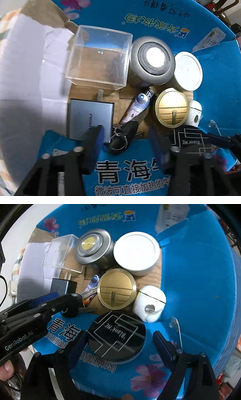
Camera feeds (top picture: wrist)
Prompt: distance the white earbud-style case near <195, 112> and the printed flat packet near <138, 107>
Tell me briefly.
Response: approx 0.104 meters

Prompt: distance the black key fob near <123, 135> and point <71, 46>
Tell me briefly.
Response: approx 0.144 meters

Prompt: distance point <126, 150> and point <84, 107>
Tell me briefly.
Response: approx 0.085 meters

